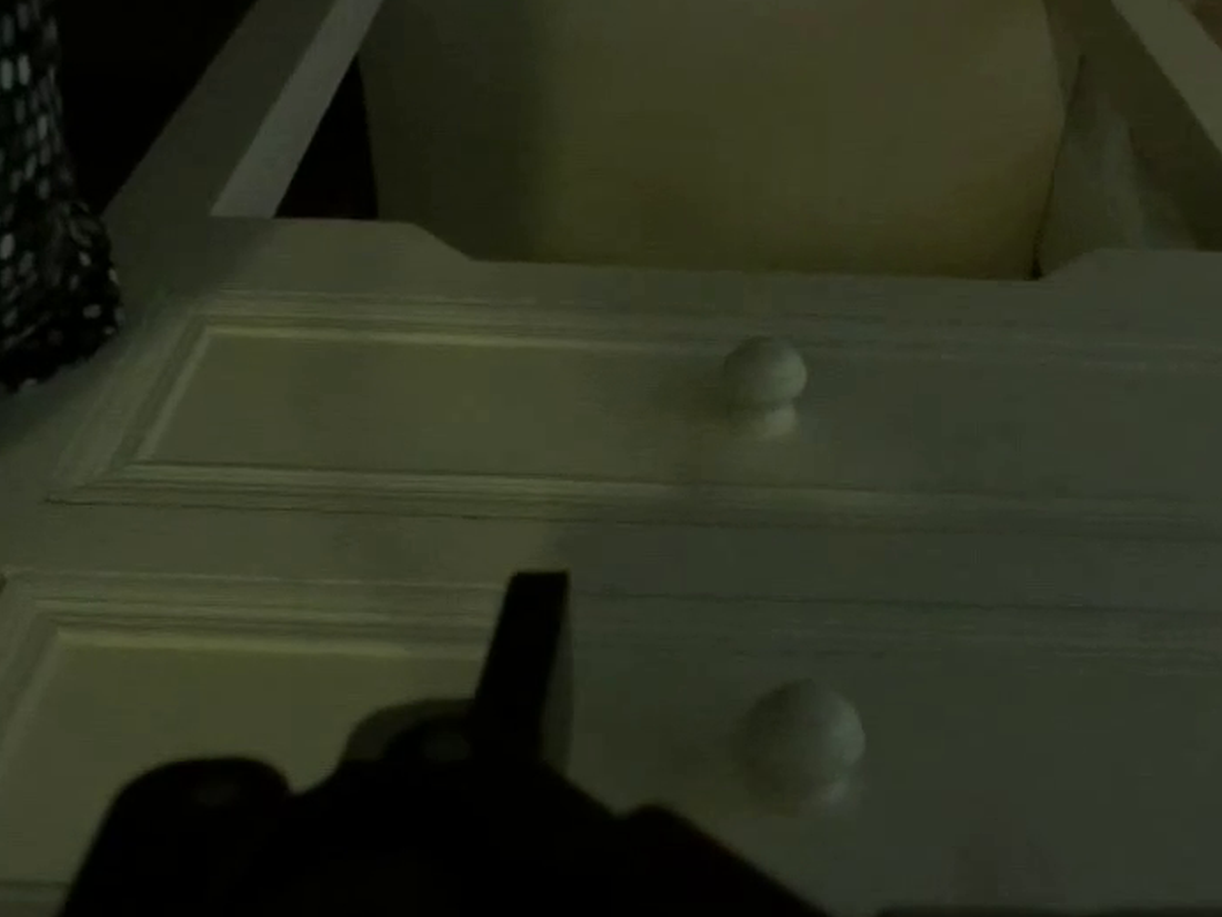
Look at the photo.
Q1. Is there more horizontal room between the round pale knob @ <795, 750> and the right edge of the photo than between it and the left edge?
A1. no

Q2. If the photo were read like a map with north at the top, which of the small round knob @ <765, 370> or the round pale knob @ <795, 750> would be further south?
A2. the round pale knob

Q3. Suppose the gripper picks items starting from the bottom of the frame and working up. Which of the round pale knob @ <795, 750> or the small round knob @ <765, 370> does it pick second?
A3. the small round knob

